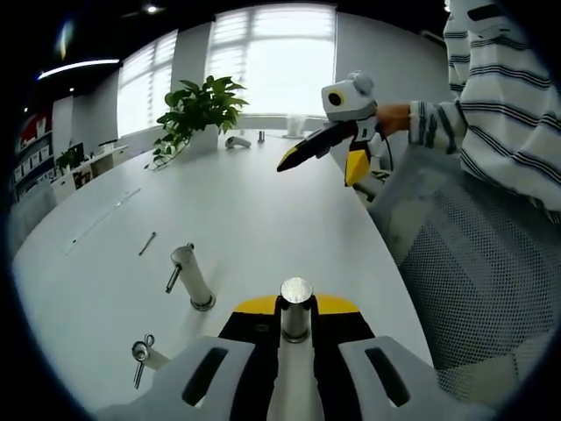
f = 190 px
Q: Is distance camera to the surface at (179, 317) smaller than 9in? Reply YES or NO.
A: YES
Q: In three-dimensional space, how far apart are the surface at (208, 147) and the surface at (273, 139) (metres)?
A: about 0.477m
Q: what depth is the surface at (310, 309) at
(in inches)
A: about 4.2in
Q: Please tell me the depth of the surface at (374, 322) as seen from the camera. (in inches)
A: about 5.7in
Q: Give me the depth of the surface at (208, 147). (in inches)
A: about 28.3in
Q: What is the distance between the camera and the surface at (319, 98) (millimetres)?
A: about 2027mm
